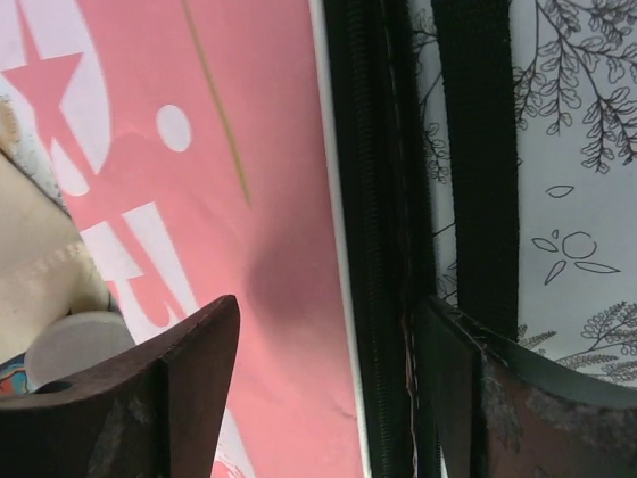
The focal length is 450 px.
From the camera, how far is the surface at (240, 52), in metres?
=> around 0.130m
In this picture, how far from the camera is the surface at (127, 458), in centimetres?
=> around 7.1cm
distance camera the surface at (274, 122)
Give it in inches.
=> around 5.2in
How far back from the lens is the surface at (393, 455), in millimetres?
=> around 154mm
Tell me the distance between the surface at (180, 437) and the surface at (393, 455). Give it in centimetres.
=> around 8.9cm
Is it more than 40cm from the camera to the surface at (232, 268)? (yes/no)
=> no
